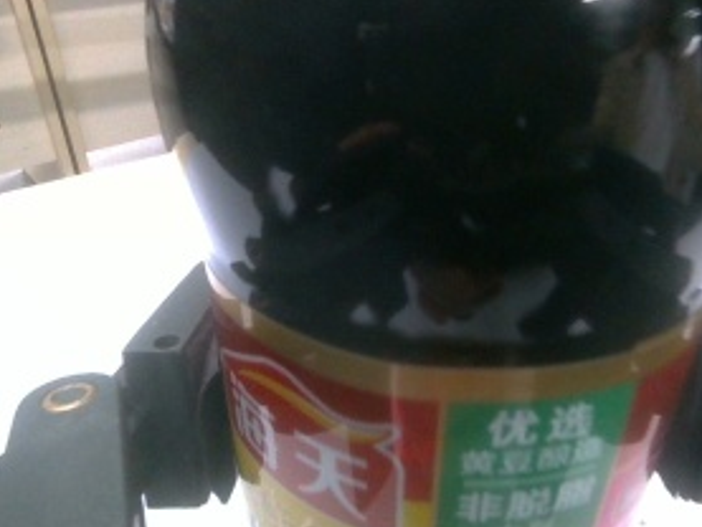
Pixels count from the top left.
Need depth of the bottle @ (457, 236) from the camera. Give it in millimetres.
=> 46
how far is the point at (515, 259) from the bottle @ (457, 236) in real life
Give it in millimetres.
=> 5
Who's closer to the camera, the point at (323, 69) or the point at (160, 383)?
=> point at (323, 69)
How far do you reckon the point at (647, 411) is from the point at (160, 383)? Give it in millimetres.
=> 60
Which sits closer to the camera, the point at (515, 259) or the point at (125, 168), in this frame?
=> point at (515, 259)
